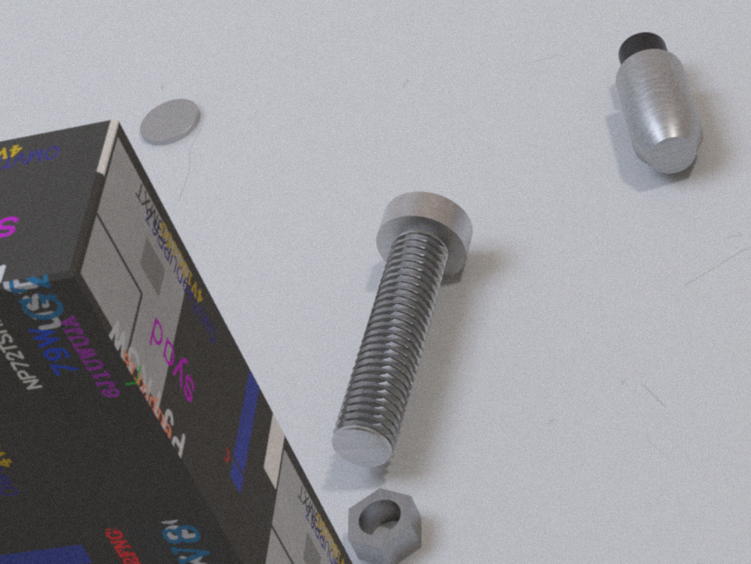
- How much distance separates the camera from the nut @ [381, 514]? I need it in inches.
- 20.0in.
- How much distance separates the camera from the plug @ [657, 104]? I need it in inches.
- 22.0in.
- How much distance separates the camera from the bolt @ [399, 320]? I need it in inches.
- 20.9in.
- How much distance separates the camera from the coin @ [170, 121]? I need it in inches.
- 25.8in.
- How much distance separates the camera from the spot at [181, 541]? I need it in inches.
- 14.7in.
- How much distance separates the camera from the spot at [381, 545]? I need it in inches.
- 19.5in.
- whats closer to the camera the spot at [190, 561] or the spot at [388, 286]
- The spot at [190, 561].
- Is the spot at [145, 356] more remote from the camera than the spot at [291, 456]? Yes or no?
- No.
